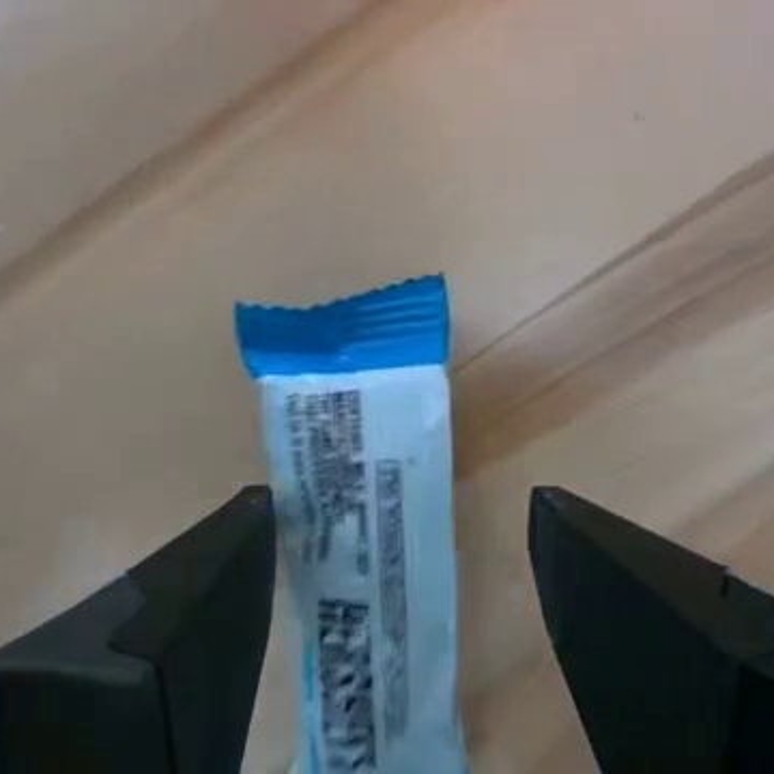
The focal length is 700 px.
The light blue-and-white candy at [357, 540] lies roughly 0.9 centimeters from the fingertips.
